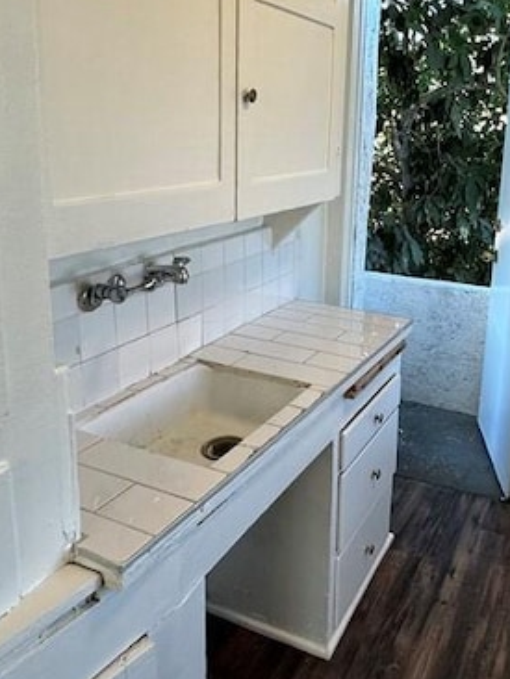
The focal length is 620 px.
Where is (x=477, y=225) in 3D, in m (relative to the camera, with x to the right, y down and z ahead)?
(1.27, -0.66, 3.28)

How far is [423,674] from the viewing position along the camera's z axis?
5.92ft

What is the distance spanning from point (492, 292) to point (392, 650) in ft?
5.36

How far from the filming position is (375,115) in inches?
117

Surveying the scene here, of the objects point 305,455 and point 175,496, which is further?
point 305,455

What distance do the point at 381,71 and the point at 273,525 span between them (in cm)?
242

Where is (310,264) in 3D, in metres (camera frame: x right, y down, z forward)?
(0.23, -0.31, 2.33)

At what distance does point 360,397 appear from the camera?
1732 mm

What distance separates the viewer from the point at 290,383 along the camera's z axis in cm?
158

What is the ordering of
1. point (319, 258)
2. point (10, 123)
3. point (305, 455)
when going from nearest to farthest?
1. point (10, 123)
2. point (305, 455)
3. point (319, 258)

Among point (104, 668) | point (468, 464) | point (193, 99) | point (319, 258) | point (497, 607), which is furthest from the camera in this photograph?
point (468, 464)

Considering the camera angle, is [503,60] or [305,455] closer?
[305,455]

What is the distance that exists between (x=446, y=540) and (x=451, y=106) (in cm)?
215

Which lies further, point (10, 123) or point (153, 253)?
point (153, 253)

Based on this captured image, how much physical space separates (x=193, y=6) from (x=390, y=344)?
1.09m

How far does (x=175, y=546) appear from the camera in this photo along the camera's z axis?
108 centimetres

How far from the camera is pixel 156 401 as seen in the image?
1.62 metres

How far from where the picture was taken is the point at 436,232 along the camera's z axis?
338cm

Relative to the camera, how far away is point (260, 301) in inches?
81.1

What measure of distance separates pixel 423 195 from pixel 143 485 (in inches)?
106

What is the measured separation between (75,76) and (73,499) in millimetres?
638

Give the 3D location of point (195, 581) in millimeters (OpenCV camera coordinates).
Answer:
(-89, 404, 1163)

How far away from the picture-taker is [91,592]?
928 mm
